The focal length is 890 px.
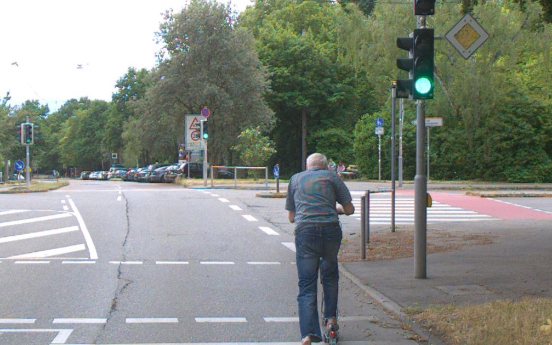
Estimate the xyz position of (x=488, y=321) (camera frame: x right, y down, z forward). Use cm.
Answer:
(181, 121, 763)

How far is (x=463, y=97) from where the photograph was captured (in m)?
42.4

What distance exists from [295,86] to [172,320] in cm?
5281

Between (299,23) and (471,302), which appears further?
(299,23)

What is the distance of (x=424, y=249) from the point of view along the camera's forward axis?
15155 millimetres

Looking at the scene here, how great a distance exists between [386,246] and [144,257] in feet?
14.6

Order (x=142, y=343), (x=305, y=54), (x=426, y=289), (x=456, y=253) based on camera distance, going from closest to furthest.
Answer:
(x=142, y=343) → (x=426, y=289) → (x=456, y=253) → (x=305, y=54)

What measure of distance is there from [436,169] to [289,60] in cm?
1992

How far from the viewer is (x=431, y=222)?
22.0 metres

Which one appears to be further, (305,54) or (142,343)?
(305,54)

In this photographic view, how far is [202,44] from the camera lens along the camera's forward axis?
5072 cm

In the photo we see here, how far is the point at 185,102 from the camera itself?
5281 centimetres

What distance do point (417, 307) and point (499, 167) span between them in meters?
34.4

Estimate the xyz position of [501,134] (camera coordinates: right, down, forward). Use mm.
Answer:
(10557, -1722, 41798)

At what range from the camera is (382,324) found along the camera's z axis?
341 inches

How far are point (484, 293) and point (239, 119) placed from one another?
46.0 metres

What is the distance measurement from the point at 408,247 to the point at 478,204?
12.6m

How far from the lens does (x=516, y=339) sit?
21.6ft

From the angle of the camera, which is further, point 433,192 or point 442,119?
point 442,119

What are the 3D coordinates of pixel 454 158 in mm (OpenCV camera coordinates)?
(8617, -666, 43123)

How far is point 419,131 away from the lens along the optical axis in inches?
1689

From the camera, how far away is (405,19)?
43.4m

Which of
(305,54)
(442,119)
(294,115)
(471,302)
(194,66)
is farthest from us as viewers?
(294,115)
